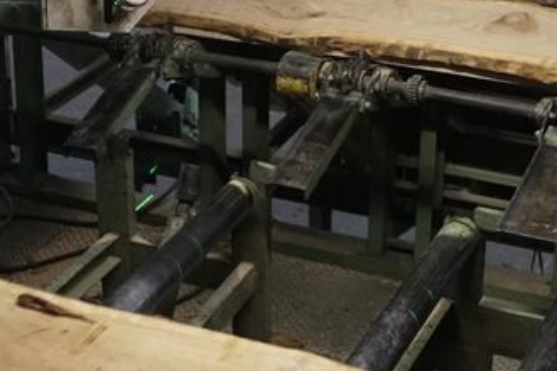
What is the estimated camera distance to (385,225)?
3827 millimetres

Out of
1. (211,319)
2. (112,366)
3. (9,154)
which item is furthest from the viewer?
(9,154)

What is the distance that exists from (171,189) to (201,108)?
0.65 m

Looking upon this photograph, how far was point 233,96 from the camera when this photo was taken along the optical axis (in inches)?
262

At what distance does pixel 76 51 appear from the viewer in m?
5.12

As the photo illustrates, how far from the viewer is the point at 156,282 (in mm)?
2736

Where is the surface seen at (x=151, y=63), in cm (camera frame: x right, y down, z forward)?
(-35, -34, 356)

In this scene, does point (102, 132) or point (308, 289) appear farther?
point (308, 289)

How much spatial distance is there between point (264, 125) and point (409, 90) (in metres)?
0.72

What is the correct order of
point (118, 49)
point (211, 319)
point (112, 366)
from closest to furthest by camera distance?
point (112, 366) → point (211, 319) → point (118, 49)

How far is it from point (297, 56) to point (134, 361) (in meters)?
1.36

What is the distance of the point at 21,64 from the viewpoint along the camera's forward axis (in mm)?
4140

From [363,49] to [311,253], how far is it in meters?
0.81

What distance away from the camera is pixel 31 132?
4.26 meters

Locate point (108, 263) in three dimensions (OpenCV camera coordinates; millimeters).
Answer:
(-444, 206, 3375)

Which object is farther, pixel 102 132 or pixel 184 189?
pixel 184 189

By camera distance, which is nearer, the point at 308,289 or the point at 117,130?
the point at 117,130

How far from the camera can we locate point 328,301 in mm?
3957

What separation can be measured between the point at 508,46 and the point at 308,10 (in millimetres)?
573

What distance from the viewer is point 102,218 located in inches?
141

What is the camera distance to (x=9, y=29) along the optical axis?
12.4ft

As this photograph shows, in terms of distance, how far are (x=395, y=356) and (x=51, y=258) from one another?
187 cm

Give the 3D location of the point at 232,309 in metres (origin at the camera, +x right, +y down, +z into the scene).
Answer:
(-0.11, 0.31, 3.19)
